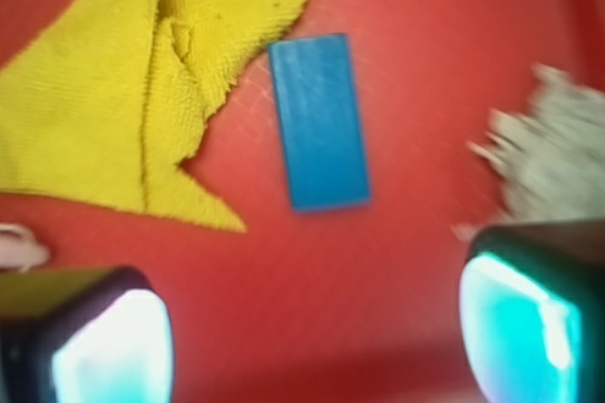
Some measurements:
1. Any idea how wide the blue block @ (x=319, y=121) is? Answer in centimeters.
2.9
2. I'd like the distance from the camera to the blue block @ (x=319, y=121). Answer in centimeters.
14.5
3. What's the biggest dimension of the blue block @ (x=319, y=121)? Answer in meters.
0.062
